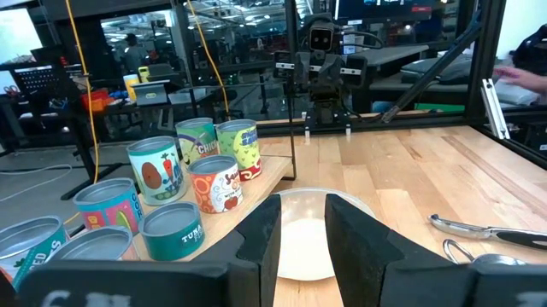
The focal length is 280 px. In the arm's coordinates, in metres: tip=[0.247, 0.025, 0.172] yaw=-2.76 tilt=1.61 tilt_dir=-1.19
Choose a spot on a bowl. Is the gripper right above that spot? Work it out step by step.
Bowl: at (304, 256)
Going straight down, the gripper lands: below the picture
Error right in the picture ≈ 0.009 m
Error up in the picture ≈ 0.167 m
Picture right, in the arm's axes = (cos(yaw), sin(yaw)) = (cos(-2.76), sin(-2.76)) = (-0.928, -0.372)
Picture up, in the arm's axes = (-sin(yaw), cos(yaw)) = (0.372, -0.928)
Move = error right × picture right + error up × picture up = 0.009 × (-0.928, -0.372) + 0.167 × (0.372, -0.928) = (0.054, -0.158) m
Goal = tip + move = (0.247, 0.025) + (0.054, -0.158) = (0.301, -0.133) m
Distance to move = √(0.054² + (-0.158)²) = 0.167 m
Lined up (within 0.02 m)? 0.167 ≥ 0.02, so no
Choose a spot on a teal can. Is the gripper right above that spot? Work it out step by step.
Teal can: at (169, 227)
Going straight down, the gripper lands: below the picture
Error right in the picture ≈ -0.131 m
Error up in the picture ≈ 0.156 m
Picture right, in the arm's axes = (cos(yaw), sin(yaw)) = (cos(-2.76), sin(-2.76)) = (-0.928, -0.372)
Picture up, in the arm's axes = (-sin(yaw), cos(yaw)) = (0.372, -0.928)
Move = error right × picture right + error up × picture up = -0.131 × (-0.928, -0.372) + 0.156 × (0.372, -0.928) = (0.180, -0.096) m
Goal = tip + move = (0.247, 0.025) + (0.180, -0.096) = (0.427, -0.071) m
Distance to move = √(0.180² + (-0.096)²) = 0.204 m
Lined up (within 0.02 m)? 0.204 ≥ 0.02, so no
